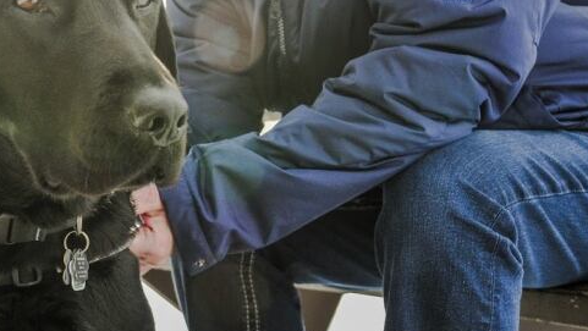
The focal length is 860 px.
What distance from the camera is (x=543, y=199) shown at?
1.46 metres

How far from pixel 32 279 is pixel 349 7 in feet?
2.68

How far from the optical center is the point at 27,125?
1259 mm

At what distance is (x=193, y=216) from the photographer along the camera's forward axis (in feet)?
4.71

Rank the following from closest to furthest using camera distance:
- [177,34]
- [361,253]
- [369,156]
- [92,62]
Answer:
[92,62] < [369,156] < [361,253] < [177,34]

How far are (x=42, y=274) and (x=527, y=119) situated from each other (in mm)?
929

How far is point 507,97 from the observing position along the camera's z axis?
151 centimetres

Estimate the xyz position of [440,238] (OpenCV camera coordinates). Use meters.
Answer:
(0.23, 0.11, 1.36)

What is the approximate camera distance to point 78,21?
126 cm

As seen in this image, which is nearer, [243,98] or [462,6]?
[462,6]

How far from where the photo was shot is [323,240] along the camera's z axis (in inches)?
68.2

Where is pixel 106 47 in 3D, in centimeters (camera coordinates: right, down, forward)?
(-27, -17, 124)

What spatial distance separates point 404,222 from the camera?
1.41 metres

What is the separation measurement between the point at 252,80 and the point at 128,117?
32.9 inches

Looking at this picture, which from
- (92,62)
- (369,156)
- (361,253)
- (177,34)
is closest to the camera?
(92,62)

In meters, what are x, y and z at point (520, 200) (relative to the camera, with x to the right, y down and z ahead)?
(0.37, 0.06, 1.42)

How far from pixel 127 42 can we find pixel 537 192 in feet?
2.34

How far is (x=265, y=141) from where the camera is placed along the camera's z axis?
1475 mm

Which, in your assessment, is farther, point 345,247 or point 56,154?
point 345,247

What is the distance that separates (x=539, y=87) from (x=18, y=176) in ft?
3.12

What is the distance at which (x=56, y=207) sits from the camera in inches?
53.3

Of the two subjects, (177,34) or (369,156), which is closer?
(369,156)

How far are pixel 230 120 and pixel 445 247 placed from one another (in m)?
0.75
